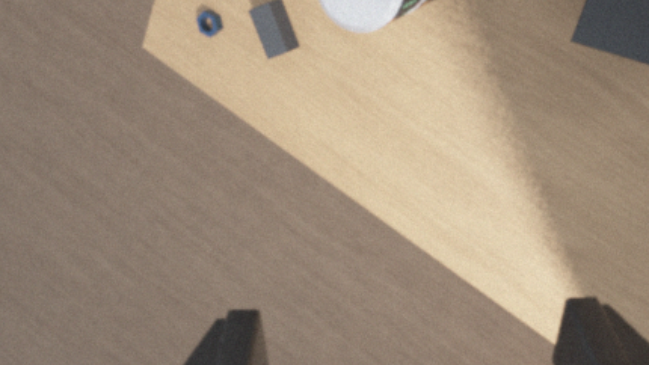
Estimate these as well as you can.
* **the nut at <206, 26> camera depth:** 0.55 m
* **pixel <77, 255> distance from lens:** 2.14 m
* **further back: the block at <645, 2> or pixel <307, 11>:** pixel <307, 11>
* **distance the nut at <206, 26> to the block at <645, 2>:** 0.35 m
* **range to pixel <139, 353>:** 2.22 m
